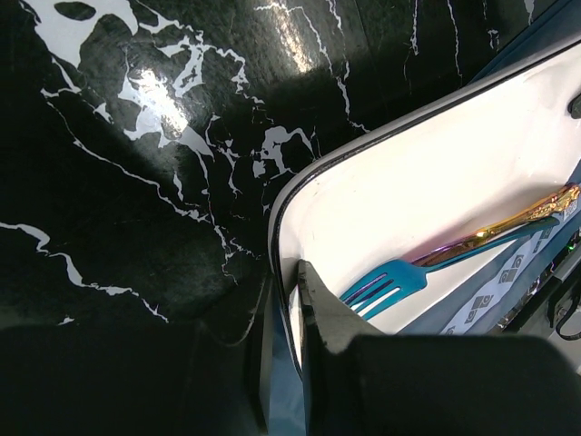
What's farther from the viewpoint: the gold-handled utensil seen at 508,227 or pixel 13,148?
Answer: the gold-handled utensil seen at 508,227
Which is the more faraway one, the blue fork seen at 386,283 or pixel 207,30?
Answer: the blue fork seen at 386,283
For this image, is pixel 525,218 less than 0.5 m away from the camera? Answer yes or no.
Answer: yes
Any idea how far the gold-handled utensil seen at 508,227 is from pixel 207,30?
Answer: approx. 0.228 m
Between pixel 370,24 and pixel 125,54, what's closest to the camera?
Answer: pixel 125,54
